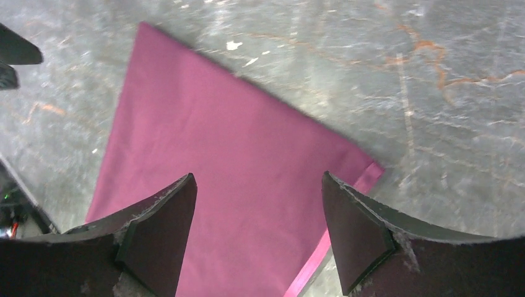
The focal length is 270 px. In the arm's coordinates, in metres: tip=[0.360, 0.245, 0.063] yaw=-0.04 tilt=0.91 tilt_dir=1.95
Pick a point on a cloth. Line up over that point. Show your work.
Cloth: at (201, 125)
Where the gripper would land: (294, 166)
Offset right in the image ≈ -0.088 m
Offset up in the image ≈ 0.030 m
Image right, in the arm's axes = (cos(yaw), sin(yaw)) = (cos(-0.04), sin(-0.04)) = (0.999, -0.040)
Image up, in the arm's axes = (-sin(yaw), cos(yaw)) = (0.040, 0.999)
Move = offset right × image right + offset up × image up = -0.088 × (0.999, -0.040) + 0.030 × (0.040, 0.999) = (-0.087, 0.033) m
Goal = tip + move = (0.360, 0.245) + (-0.087, 0.033) = (0.273, 0.278) m
Distance to move = √((-0.087)² + 0.033²) = 0.093 m
Already lined up (within 0.02 m)? 0.093 ≥ 0.02, so no
